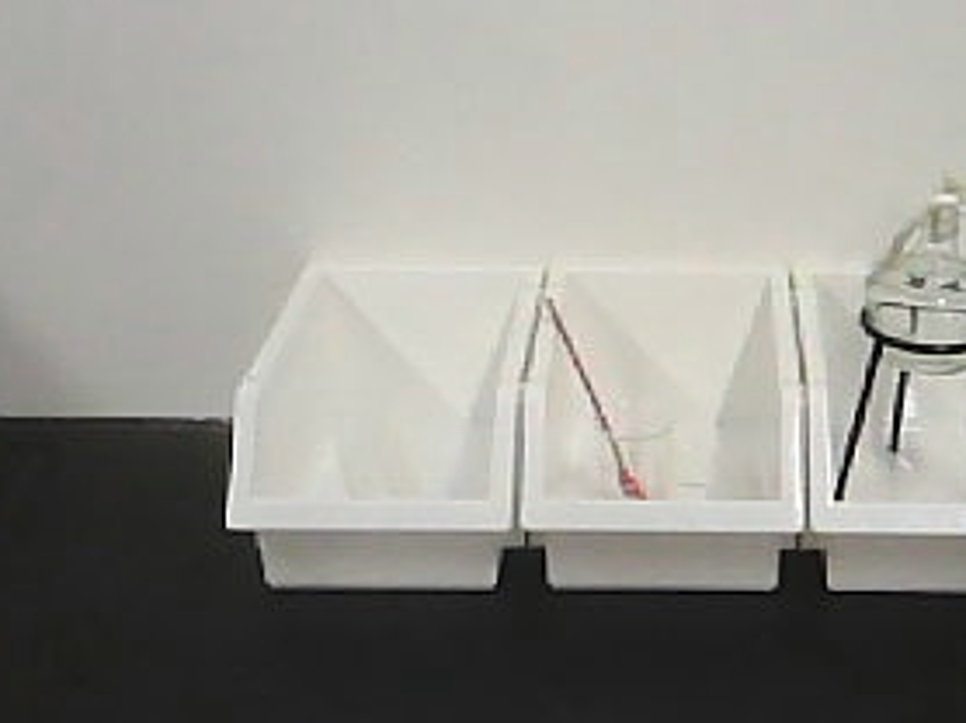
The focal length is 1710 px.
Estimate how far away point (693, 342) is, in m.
1.114
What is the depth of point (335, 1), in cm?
103.5
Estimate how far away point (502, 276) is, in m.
1.101
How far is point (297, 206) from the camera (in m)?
1.091
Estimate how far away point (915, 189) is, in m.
1.076
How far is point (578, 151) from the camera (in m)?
1.076
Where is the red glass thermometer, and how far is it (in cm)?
(623, 470), 104.1 cm
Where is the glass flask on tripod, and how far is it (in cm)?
(932, 307), 100.5 cm
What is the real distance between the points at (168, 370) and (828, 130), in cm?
46.4
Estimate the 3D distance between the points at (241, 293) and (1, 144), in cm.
17.5
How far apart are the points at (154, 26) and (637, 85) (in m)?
0.298
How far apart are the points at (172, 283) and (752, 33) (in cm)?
40.9
